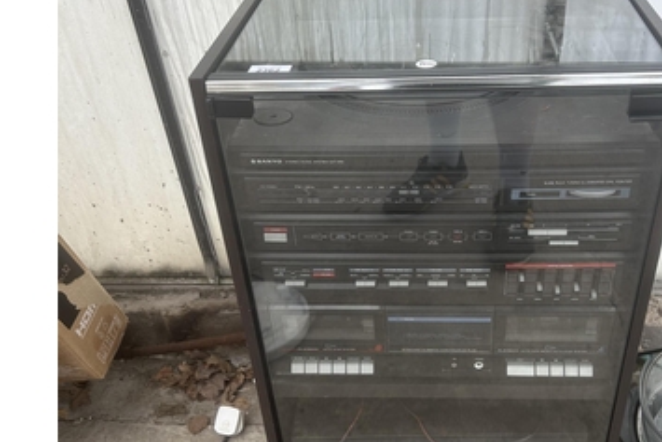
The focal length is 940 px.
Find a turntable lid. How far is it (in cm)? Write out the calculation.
Location: (446, 21)
Endpoints: (245, 25), (640, 17)
Apparent size = √((640 - 245)² + (25 - 17)²) = 395 px
Real size ≈ 42.8 cm
Depth = focal length × real size / apparent size = 940 × 42.8 / 395 = 101.9 cm
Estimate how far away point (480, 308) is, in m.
1.047
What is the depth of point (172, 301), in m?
1.626
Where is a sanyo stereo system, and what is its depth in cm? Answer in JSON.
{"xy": [444, 241], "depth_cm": 99.4}
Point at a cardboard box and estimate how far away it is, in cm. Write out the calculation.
Location: (84, 321)
Endpoints: (60, 235), (94, 379)
Apparent size = √((94 - 60)² + (379 - 235)²) = 148 px
Real size ≈ 22.7 cm
Depth = focal length × real size / apparent size = 940 × 22.7 / 148 = 144.2 cm
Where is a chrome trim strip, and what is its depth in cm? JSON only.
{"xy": [455, 81], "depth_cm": 87.6}
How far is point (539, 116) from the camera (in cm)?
93.8
